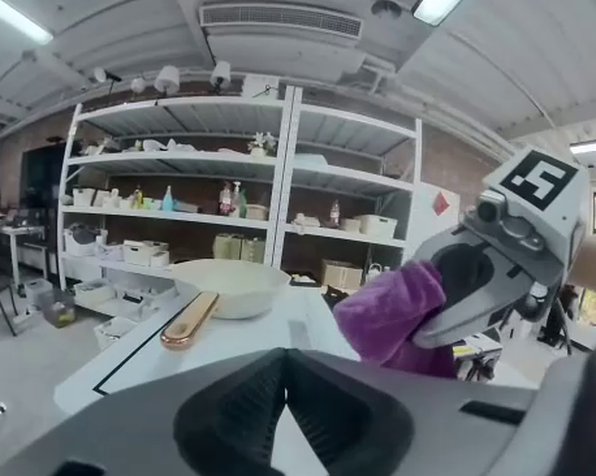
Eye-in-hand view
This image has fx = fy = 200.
Q: the cloth at (393,312) vs pixel (207,134), which is further away
A: pixel (207,134)
Q: What's the depth of pixel (309,178) in this frame, in feet? Just the number.
A: 5
Q: Which sits in front relative to the camera, pixel (402,100) or pixel (132,340)?
A: pixel (132,340)
